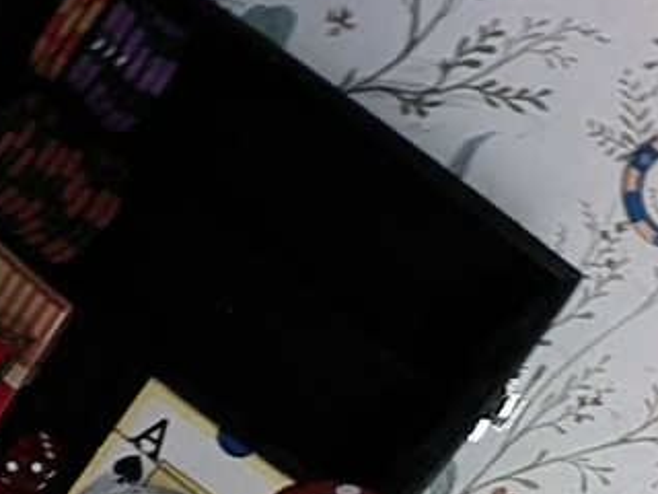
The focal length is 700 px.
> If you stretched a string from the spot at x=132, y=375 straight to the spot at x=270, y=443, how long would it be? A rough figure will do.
About 5 cm
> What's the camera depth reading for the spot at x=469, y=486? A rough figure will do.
About 23 cm
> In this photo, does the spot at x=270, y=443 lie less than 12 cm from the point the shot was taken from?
No
